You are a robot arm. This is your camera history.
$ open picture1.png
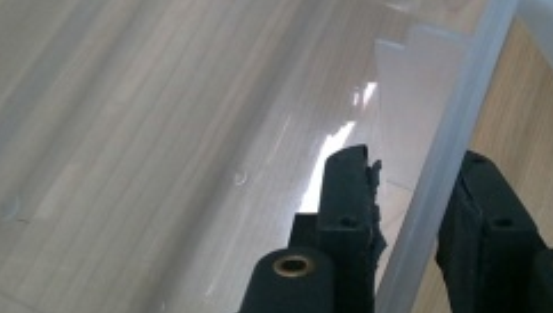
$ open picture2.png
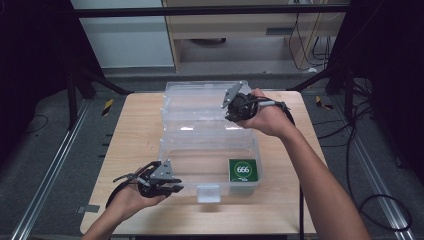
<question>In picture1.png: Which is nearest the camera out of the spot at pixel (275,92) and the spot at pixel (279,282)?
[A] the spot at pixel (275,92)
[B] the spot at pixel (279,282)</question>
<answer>B</answer>
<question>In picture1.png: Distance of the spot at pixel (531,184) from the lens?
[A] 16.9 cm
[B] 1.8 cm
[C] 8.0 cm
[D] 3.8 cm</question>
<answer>A</answer>
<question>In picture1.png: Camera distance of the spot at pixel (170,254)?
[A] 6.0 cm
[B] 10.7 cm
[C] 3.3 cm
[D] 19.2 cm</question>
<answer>D</answer>
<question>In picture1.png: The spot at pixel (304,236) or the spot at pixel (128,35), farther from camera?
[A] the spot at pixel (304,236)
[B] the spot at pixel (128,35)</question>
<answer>B</answer>
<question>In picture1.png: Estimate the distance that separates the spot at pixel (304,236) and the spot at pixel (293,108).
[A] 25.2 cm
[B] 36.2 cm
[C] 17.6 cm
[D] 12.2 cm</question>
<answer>D</answer>
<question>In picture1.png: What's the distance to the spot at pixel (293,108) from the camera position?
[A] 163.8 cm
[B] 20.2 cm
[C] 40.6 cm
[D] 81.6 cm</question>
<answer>B</answer>
